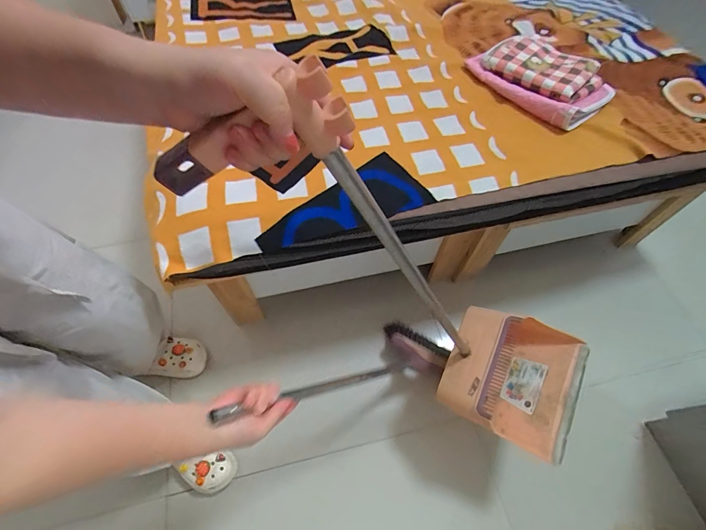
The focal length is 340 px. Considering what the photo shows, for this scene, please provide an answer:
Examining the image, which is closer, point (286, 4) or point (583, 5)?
point (286, 4)

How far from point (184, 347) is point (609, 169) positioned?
112.0 centimetres

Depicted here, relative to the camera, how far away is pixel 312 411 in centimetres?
93.9

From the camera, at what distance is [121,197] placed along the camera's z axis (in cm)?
123.0

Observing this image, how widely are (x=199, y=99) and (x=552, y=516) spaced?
1121 millimetres

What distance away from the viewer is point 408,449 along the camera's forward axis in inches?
37.17

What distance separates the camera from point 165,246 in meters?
0.632

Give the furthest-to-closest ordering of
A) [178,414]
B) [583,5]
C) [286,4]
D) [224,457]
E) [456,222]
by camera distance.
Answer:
1. [583,5]
2. [286,4]
3. [224,457]
4. [456,222]
5. [178,414]

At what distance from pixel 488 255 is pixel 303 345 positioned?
66.2 centimetres

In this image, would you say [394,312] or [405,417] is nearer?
[405,417]

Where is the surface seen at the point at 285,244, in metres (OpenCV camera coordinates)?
(-0.130, -0.039, 0.658)

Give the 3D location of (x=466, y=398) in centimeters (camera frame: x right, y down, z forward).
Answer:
(23.4, 27.4, 70.8)

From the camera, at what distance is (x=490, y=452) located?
0.917 metres

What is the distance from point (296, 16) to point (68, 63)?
41.04 inches

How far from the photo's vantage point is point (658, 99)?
0.888 m

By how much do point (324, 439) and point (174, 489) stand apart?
0.374 meters

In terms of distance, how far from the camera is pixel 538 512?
33.36 inches

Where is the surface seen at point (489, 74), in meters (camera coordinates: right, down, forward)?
(0.352, -0.491, 0.891)

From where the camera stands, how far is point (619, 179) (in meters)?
0.767

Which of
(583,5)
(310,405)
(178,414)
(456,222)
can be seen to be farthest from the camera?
(583,5)

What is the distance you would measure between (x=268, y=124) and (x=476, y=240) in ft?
2.845

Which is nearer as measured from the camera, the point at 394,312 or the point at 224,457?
the point at 224,457

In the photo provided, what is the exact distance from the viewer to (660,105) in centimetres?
88.0
